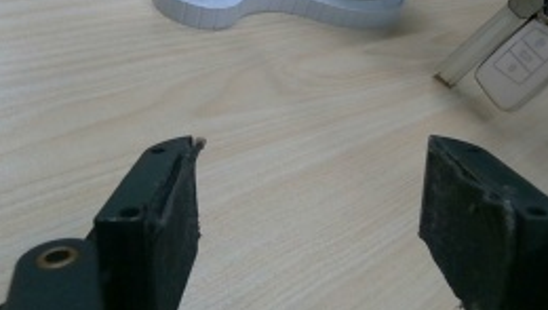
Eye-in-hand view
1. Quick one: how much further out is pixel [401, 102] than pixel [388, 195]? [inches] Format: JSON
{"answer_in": 2.7}
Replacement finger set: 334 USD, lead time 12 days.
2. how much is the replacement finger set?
The replacement finger set costs 334 USD.
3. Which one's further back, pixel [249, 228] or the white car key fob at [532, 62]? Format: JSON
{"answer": "white car key fob at [532, 62]"}
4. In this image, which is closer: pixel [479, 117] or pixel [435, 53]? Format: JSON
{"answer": "pixel [479, 117]"}
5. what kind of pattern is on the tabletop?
Light wood grain
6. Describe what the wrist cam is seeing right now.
Two dark gripper fingers are open over a light wood-look surface, with nothing between them. A grey, curvy-edged object is partly in view at the top. A pale key fob with buttons is at the top right, next to a metallic bar-like piece.
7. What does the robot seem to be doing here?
It looks like the open gripper is hovering over the table, possibly about to pick something up, though the target isn't clear.
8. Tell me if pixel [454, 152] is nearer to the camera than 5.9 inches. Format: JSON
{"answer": true}
